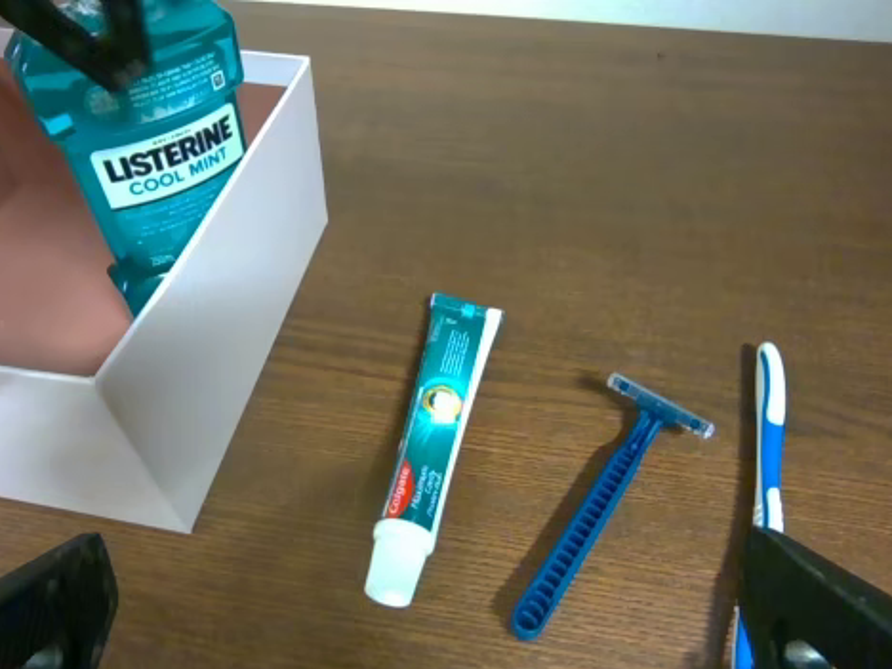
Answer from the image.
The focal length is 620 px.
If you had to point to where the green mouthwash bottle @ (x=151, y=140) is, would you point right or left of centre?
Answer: left
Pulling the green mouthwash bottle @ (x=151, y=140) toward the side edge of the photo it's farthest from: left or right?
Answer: right
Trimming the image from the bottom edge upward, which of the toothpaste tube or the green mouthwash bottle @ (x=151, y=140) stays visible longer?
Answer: the green mouthwash bottle
